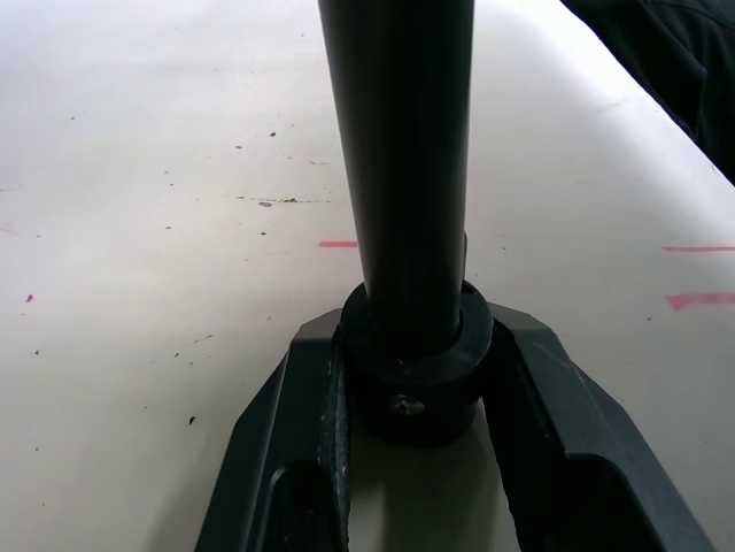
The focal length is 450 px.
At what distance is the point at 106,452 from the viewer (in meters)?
0.091

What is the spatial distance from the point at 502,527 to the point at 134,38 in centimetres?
29.2

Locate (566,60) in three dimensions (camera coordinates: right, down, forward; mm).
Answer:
(99, -110, 231)

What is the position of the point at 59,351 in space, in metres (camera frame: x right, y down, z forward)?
(-0.077, 0.019, 0.108)

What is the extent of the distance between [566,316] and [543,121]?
0.105 metres

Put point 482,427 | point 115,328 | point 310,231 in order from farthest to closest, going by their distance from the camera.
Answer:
point 310,231 > point 115,328 > point 482,427

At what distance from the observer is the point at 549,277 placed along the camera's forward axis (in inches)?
4.90

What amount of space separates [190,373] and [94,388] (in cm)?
2.2

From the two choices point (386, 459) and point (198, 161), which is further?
point (198, 161)

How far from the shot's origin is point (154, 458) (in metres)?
0.090

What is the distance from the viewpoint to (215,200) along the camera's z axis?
0.150 metres

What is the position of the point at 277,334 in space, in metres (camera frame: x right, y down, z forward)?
(-0.024, 0.015, 0.111)

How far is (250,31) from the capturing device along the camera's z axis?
10.07 inches

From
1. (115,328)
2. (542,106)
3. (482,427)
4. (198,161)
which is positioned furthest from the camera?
(542,106)

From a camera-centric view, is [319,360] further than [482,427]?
No

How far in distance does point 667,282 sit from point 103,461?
0.474ft

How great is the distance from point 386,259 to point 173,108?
17.3 cm

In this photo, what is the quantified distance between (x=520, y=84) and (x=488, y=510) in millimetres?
191

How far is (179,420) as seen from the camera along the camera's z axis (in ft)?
0.314

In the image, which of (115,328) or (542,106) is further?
(542,106)

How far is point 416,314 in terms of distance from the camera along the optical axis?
0.231 feet

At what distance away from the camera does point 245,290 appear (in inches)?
4.79

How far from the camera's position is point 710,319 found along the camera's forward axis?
0.374ft
